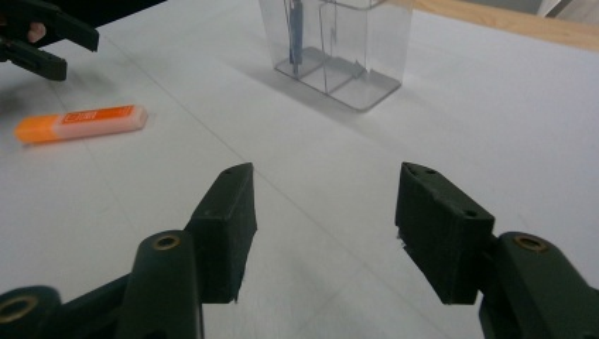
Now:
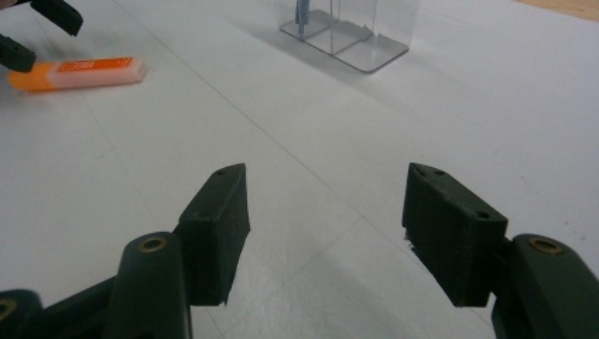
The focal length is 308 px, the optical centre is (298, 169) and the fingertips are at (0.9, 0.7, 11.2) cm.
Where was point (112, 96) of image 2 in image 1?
[114, 145]
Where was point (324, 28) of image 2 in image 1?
[317, 66]
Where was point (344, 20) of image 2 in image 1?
[336, 56]
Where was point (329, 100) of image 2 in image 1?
[326, 141]
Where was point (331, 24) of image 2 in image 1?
[324, 61]
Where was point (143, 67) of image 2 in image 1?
[144, 113]
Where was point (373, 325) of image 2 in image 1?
out of view
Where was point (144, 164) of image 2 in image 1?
[148, 215]
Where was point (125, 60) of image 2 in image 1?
[126, 108]
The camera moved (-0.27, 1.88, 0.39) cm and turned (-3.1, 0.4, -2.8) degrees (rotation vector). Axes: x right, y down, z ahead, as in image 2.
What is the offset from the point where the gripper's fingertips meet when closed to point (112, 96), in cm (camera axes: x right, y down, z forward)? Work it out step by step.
Match in image 1: (114, 145)
Lens distortion: small
Without the rotation = (114, 145) rotated by (3.1, -0.4, 2.8) degrees = (112, 119)
Disparity in y = 119 - 96 = 23 px
Pixels from centre = 119 - 169 = -50 px
Depth = (focal length * move down - pixels from centre * move ahead) / disparity = (308 * 1.88 - (-50) * 0.39) / 23 = (579.04 - (-19.5)) / 23 = 598.54 / 23 = 26.0 cm
Right of the camera ≈ -15.9 cm
Down from the camera ≈ -6.2 cm
From the fingertips = (right, down, depth) - fingertips = (-15.9, -6.2, 26.0) - (0.9, 0.7, 11.2) = (-16.8, -6.9, 14.8) cm
Is that point where the fingertips would close? no
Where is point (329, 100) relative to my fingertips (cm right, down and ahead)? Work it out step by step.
Match in image 1: (326, 141)
Lens distortion: small
Without the rotation = (326, 141) rotated by (3.1, -0.4, 2.8) degrees = (326, 125)
Disparity in y = 125 - 100 = 25 px
Pixels from centre = 125 - 169 = -44 px
Depth = (focal length * move down - pixels from centre * move ahead) / disparity = (308 * 1.88 - (-44) * 0.39) / 25 = (579.04 - (-17.16)) / 25 = 596.2 / 25 = 23.8 cm
Right of the camera = (x - centre x) * depth / focal length = (329 - 298) * 23.8 / 308 = 2.4 cm
Down from the camera = (y - centre y) * depth / focal length = (100 - 169) * 23.8 / 308 = -5.3 cm
From the fingertips = (right, down, depth) - fingertips = (2.4, -5.3, 23.8) - (0.9, 0.7, 11.2) = (1.5, -6.0, 12.6) cm
Is that point where the fingertips would close? no
